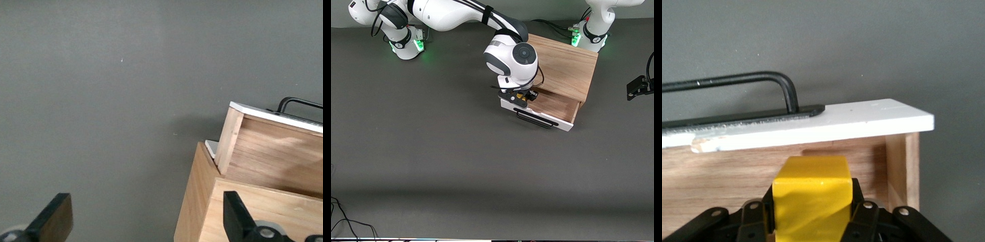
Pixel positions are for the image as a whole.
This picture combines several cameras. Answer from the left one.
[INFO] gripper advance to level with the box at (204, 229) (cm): 24.2
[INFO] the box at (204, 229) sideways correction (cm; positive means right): +7.2
